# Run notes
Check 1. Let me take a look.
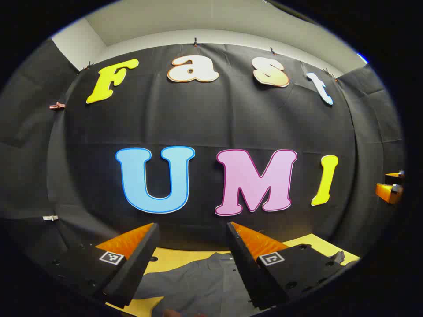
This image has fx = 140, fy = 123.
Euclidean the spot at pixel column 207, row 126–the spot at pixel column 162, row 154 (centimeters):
21
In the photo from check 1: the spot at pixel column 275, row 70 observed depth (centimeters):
51
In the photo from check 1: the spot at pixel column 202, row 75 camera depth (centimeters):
53
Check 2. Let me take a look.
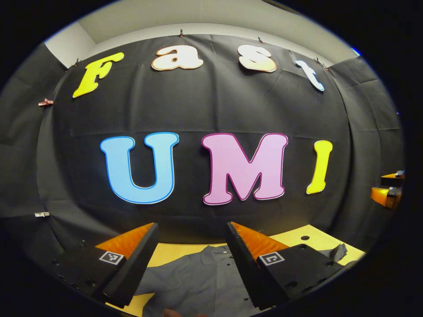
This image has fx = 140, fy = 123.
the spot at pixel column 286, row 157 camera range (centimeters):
52
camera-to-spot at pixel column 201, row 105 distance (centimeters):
49
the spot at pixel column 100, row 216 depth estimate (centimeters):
48
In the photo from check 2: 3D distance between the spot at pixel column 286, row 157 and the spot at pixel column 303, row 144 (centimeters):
12
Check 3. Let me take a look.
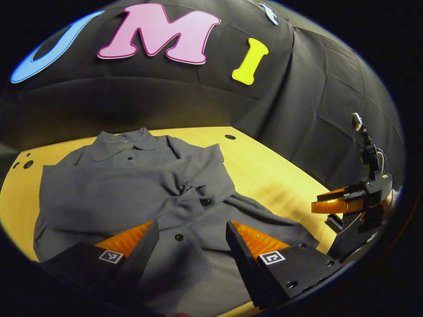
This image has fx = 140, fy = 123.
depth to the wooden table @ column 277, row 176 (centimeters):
42
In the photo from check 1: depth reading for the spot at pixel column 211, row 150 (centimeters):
52
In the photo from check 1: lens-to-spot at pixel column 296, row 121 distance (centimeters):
53
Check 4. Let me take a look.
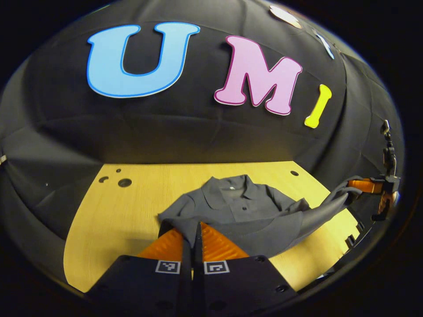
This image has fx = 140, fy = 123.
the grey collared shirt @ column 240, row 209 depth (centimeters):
42
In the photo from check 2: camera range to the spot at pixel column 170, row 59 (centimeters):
47
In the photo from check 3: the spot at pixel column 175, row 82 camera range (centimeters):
41
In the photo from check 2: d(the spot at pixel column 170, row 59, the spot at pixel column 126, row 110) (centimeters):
34
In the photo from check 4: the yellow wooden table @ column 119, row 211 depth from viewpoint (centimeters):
32
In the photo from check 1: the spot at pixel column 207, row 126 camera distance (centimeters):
52
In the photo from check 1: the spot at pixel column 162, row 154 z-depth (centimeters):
51
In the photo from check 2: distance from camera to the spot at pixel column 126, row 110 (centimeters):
46
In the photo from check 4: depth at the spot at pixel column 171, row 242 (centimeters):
9
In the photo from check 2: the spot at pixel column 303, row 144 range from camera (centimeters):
53
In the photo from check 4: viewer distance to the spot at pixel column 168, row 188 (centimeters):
47
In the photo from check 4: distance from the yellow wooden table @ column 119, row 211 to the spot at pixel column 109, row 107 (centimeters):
36
